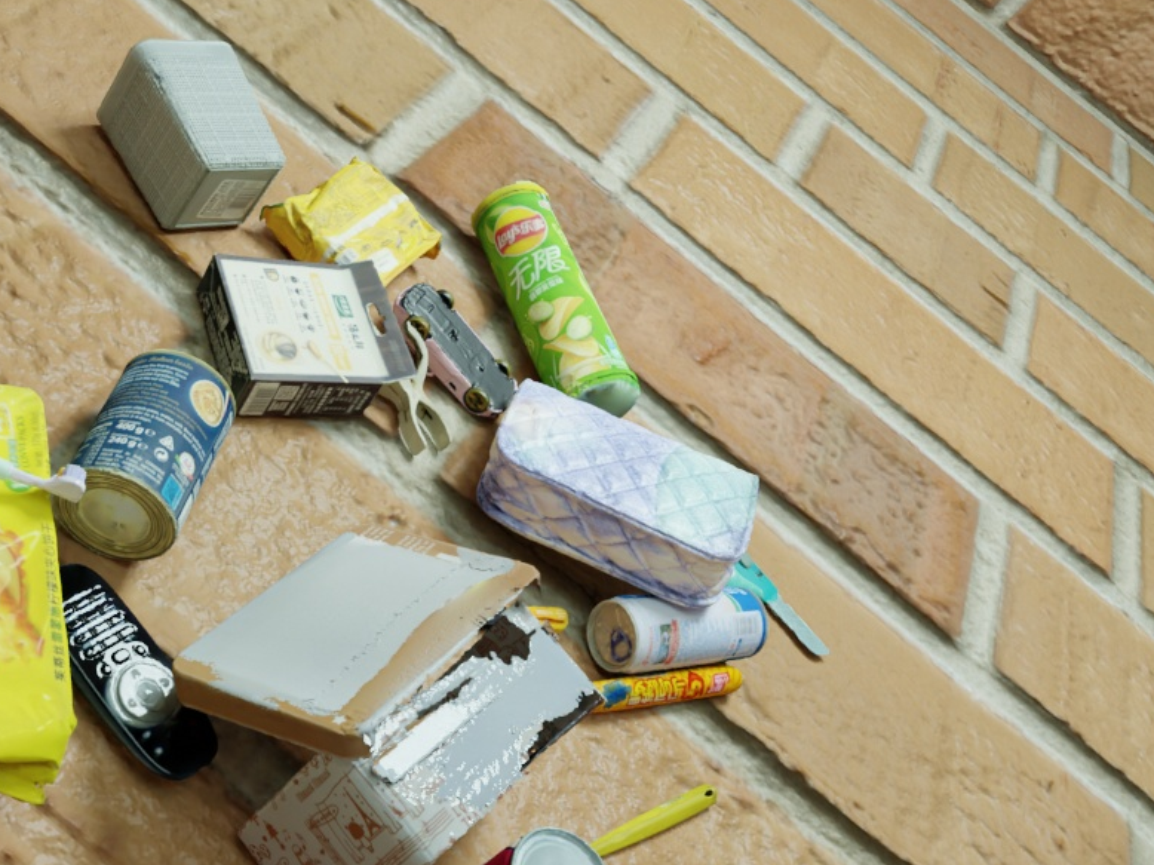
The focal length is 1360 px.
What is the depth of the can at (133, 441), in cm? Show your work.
Opposite edges: (196, 357), (100, 555)
Physical size across the view ≈ 13.0 cm
Size in pixels = √((196 - 100)² + (555 - 357)²) = 220 px
Distance from the camera = focal length · physical size / size in pixels = 1360 · 13.0 / 220 = 80.4 cm
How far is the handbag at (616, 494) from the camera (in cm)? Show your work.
Opposite edges: (491, 444), (744, 552)
Physical size across the view ≈ 19.8 cm
Size in pixels = √((744 - 491)² + (552 - 444)²) = 275 px
Distance from the camera = focal length · physical size / size in pixels = 1360 · 19.8 / 275 = 97.9 cm
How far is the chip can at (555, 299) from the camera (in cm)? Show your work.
Opposite edges: (503, 186), (615, 416)
Physical size across the view ≈ 21.1 cm
Size in pixels = √((615 - 503)² + (416 - 186)²) = 256 px
Distance from the camera = focal length · physical size / size in pixels = 1360 · 21.1 / 256 = 112.1 cm
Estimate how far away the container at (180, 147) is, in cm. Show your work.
Opposite edges: (144, 40), (234, 227)
Physical size across the view ≈ 15.4 cm
Size in pixels = √((234 - 144)² + (227 - 40)²) = 208 px
Distance from the camera = focal length · physical size / size in pixels = 1360 · 15.4 / 208 = 100.7 cm
